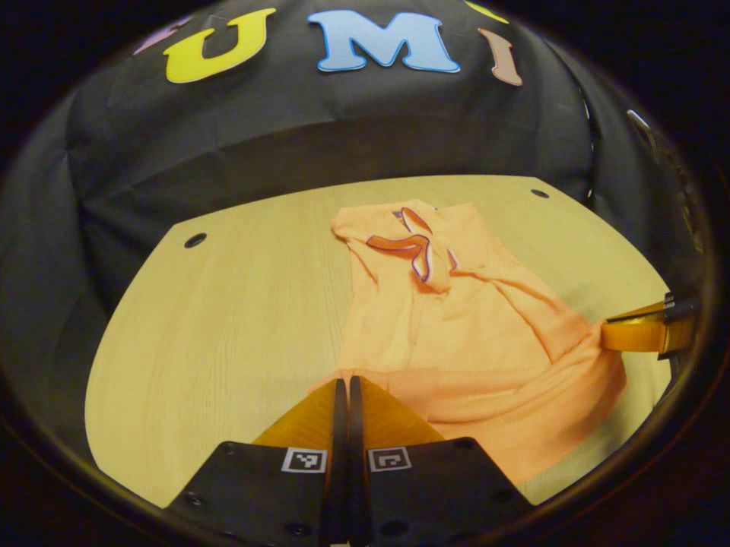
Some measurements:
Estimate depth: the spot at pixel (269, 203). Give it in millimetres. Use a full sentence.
From where the picture was taken, the spot at pixel (269, 203) is about 535 mm away.
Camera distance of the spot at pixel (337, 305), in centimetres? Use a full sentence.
The distance between the lens and the spot at pixel (337, 305) is 27.5 cm.
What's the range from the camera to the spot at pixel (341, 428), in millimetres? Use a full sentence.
Measured from the camera, the spot at pixel (341, 428) is 88 mm away.
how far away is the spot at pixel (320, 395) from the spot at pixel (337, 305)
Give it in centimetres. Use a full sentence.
A string stretched from the spot at pixel (337, 305) to the spot at pixel (320, 395) would measure 16.0 cm.
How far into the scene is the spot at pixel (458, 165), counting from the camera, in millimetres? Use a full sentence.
Seen from the camera, the spot at pixel (458, 165) lies at a depth of 600 mm.
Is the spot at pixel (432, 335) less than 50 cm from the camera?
Yes
